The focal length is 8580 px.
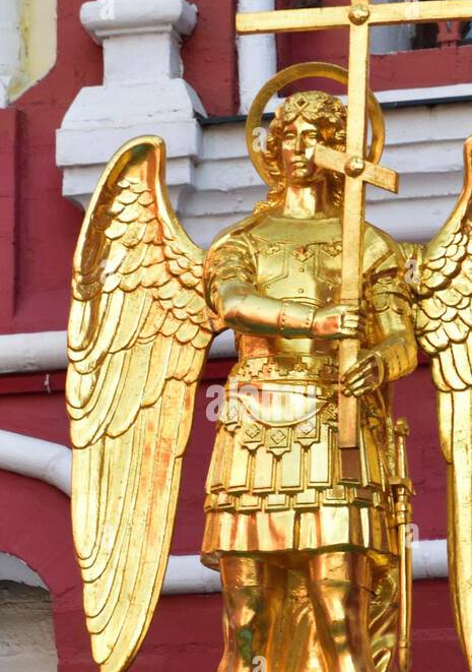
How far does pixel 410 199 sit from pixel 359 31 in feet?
7.46

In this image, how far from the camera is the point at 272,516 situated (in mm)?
18231

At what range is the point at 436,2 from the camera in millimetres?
18510

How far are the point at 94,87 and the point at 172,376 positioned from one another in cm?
221

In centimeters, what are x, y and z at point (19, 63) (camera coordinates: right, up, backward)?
(-55, 69, -2173)

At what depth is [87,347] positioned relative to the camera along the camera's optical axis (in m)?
19.2

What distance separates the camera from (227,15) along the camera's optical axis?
21.3 meters

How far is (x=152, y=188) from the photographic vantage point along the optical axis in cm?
1932

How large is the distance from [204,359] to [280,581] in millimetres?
774

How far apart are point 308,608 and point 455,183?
7.64ft

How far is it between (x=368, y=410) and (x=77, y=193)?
2736 millimetres

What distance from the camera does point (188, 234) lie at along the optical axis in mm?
20193

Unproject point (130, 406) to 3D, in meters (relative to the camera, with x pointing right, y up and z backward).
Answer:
(-0.24, -0.16, -19.13)

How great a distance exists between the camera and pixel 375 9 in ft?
60.9

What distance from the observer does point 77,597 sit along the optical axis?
20.6 metres

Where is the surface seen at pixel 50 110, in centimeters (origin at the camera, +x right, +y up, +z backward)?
(-46, 56, -2146)

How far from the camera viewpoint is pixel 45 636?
21.4m

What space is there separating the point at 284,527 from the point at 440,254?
96 centimetres
